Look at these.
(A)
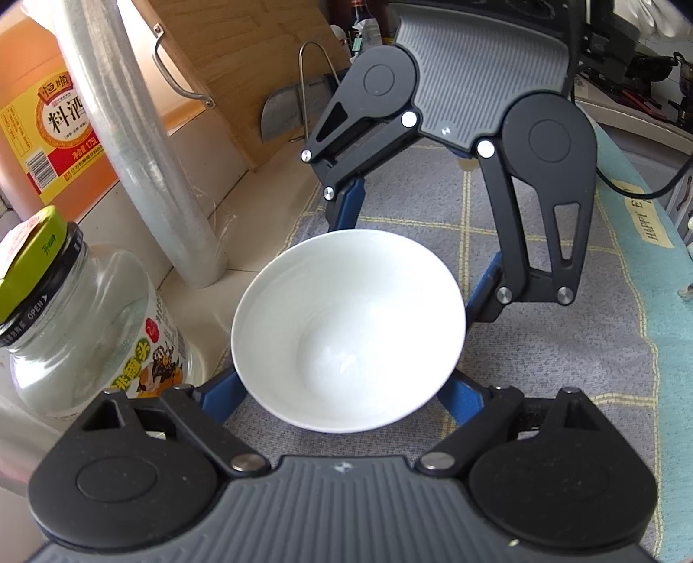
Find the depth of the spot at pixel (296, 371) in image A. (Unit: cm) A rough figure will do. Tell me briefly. 16 centimeters from the camera.
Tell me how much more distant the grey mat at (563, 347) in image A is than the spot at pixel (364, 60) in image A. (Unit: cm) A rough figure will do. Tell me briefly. by 4 centimeters
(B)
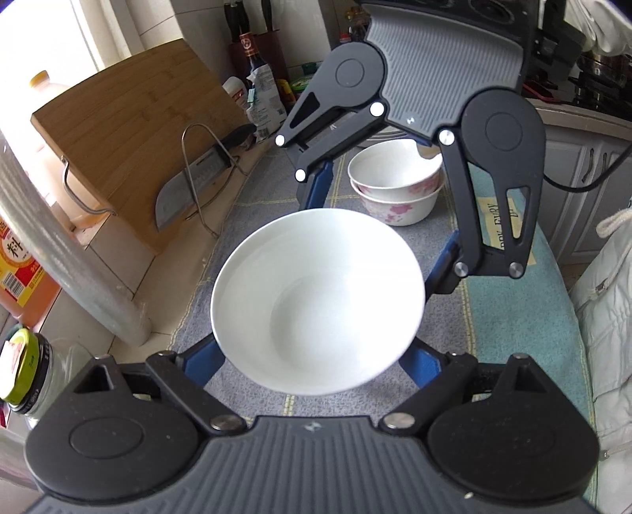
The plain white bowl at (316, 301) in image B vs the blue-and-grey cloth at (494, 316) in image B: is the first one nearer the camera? yes
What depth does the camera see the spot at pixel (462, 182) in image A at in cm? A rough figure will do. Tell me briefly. 30 centimeters or so.
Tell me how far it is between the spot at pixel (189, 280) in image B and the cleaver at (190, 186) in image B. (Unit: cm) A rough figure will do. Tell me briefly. Roughly 13 centimeters in a straight line.
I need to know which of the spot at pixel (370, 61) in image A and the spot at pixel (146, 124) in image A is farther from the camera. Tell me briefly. Probably the spot at pixel (146, 124) in image A.
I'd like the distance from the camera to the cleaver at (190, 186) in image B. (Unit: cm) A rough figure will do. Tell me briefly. Roughly 38 centimeters.
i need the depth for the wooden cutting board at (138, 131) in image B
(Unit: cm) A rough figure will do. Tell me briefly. Looks like 31 centimeters.
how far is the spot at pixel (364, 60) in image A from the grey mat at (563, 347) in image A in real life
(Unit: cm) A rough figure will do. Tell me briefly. Best guess: 21 centimeters.
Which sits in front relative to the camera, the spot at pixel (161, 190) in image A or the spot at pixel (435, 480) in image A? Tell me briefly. The spot at pixel (435, 480) in image A.
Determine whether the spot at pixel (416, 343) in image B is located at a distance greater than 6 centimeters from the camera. yes
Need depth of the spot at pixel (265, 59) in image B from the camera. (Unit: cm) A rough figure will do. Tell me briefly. I'd estimate 59 centimeters.
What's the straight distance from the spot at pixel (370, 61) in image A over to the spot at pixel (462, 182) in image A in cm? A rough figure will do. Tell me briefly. roughly 20 centimeters
